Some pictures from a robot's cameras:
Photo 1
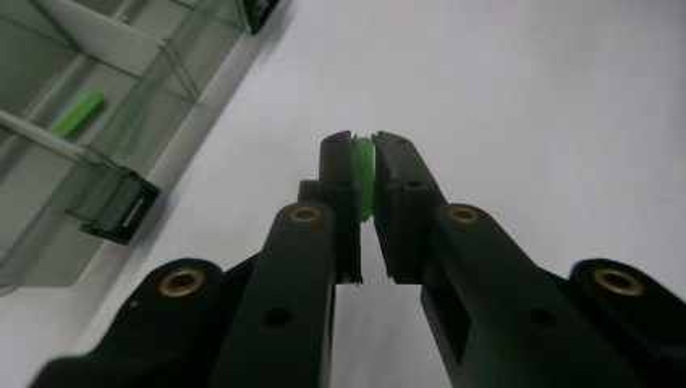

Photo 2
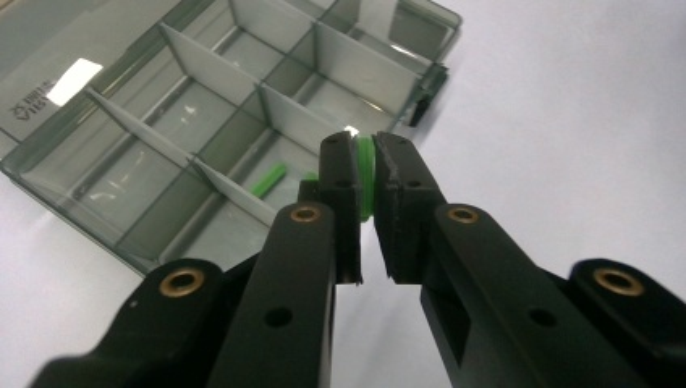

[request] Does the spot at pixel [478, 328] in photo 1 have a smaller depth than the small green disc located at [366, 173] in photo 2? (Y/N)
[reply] Y.
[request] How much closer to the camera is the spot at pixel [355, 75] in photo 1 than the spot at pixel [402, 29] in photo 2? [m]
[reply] 0.03
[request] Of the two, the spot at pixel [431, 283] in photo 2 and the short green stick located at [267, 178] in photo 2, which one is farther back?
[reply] short green stick located at [267, 178] in photo 2
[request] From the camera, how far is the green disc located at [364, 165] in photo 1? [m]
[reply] 0.10
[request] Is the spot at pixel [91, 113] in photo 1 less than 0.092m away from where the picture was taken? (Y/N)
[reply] N.
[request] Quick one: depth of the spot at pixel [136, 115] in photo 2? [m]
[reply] 0.20
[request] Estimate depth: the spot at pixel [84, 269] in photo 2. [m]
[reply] 0.17
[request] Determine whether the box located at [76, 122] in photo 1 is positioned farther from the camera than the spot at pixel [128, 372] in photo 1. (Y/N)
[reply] Y.
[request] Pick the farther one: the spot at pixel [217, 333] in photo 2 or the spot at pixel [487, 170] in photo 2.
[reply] spot at pixel [487, 170] in photo 2
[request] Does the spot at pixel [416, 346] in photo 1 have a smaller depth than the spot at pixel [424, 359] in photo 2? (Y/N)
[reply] Y.
